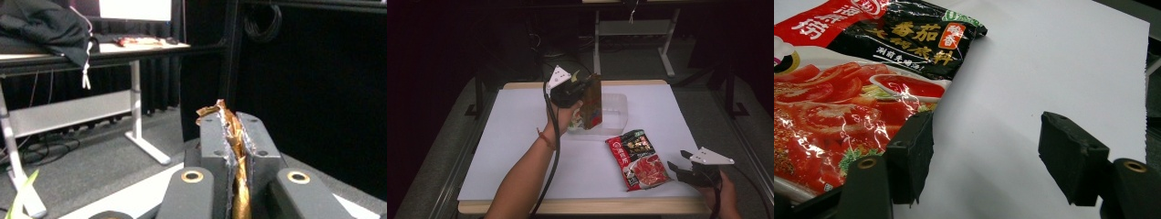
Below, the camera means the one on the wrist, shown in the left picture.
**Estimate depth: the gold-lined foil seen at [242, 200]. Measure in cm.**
It's 8cm away.

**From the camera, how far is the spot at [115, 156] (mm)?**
Close to 1732mm.

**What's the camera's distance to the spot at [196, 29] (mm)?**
I'd say 1429mm.

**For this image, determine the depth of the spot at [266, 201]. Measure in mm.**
About 81mm from the camera.

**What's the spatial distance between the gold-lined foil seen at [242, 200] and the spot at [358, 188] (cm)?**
141cm

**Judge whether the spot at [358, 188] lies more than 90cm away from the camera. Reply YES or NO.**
YES

